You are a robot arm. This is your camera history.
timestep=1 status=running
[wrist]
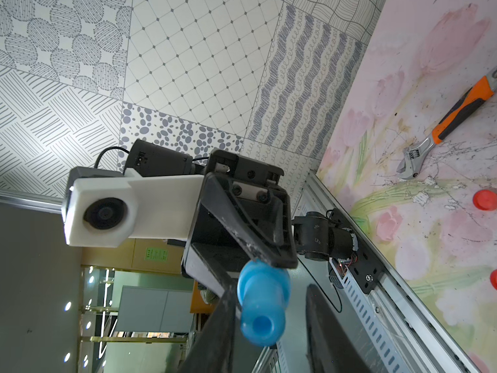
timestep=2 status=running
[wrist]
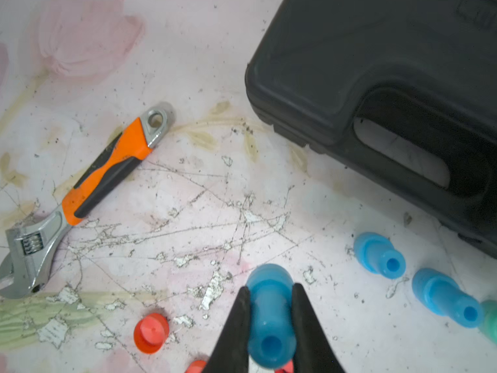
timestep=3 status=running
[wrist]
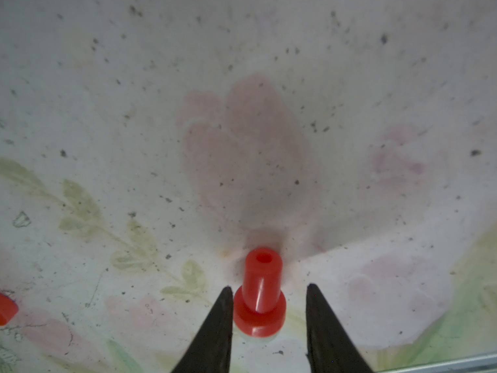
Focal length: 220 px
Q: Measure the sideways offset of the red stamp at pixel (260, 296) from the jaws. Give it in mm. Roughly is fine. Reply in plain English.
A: 4 mm left, approximately.
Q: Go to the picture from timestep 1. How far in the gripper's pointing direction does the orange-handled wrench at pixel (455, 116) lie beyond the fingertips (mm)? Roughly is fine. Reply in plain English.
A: The orange-handled wrench at pixel (455, 116): 279 mm.
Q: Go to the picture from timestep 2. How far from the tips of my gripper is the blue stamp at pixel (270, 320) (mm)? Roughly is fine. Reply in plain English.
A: Something like 17 mm.
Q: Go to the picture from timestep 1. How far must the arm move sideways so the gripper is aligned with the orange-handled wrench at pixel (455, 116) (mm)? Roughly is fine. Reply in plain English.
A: Around 289 mm right.
